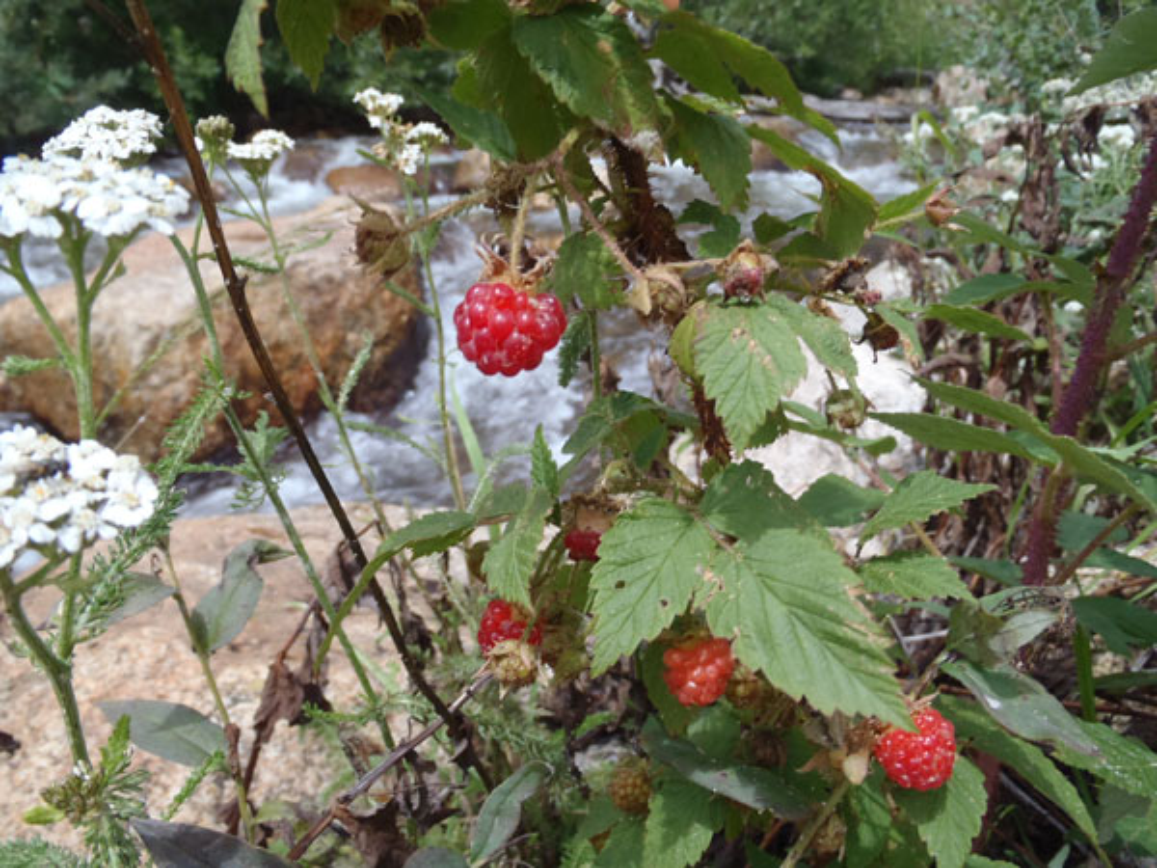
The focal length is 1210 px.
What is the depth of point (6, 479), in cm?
17.2
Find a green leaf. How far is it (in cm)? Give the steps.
Position in the image: (801, 623)
Opposite edges: (600, 550), (905, 724)
Size in the image = √((905 - 600)² + (724 - 550)²) = 351 px
Physical size ≈ 5.1 cm
Depth = focal length · physical size / size in the image = 1210 · 5.1 / 351 = 17.6 cm
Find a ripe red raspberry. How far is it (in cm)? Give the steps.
Position in the image: (508, 328)
Opposite edges: (456, 326), (565, 326)
Size in the image = 565 - 456 = 109 px
Physical size ≈ 1.6 cm
Depth = focal length · physical size / size in the image = 1210 · 1.6 / 109 = 17.8 cm
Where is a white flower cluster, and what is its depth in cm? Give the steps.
Position in the image: (108, 135)
Opposite edges: (45, 143), (159, 130)
Size in the image = √((159 - 45)² + (143 - 130)²) = 115 px
Physical size ≈ 2.0 cm
Depth = focal length · physical size / size in the image = 1210 · 2.0 / 115 = 21.0 cm
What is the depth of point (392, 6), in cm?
17.8
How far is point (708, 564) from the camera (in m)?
0.181
